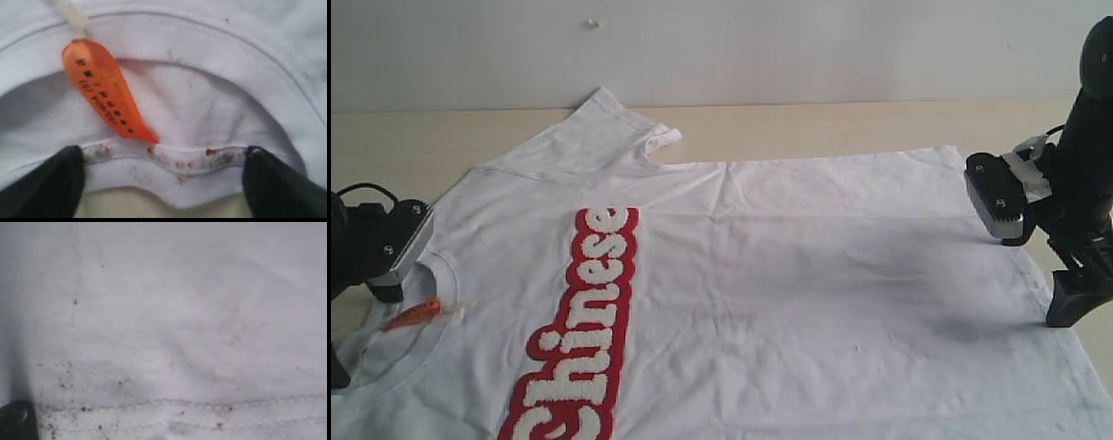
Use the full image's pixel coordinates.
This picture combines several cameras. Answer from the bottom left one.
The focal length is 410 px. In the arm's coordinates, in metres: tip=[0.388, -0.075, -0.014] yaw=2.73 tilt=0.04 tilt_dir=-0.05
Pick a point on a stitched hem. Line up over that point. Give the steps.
Stitched hem: pixel (201, 421)
Going straight down, the gripper lands at: (204, 424)
Gap right in the picture ≈ -0.001 m
Gap up in the picture ≈ 0.001 m
Picture right, in the arm's axes = (cos(yaw), sin(yaw)) = (cos(2.73), sin(2.73)) = (-0.916, 0.400)
Picture up, in the arm's axes = (-sin(yaw), cos(yaw)) = (-0.400, -0.916)
Move = gap right * picture right + gap up * picture up = -0.001 * (-0.916, 0.400) + 0.001 * (-0.400, -0.916) = (0.001, -0.001) m
New position = tip + move = (0.388, -0.075) + (0.001, -0.001) = (0.389, -0.076) m
Length of the move = sqrt(0.001^2 + (-0.001)^2) = 0.001 m
Lined up before moving (within 0.02 m)? 0.001 < 0.02, so yes
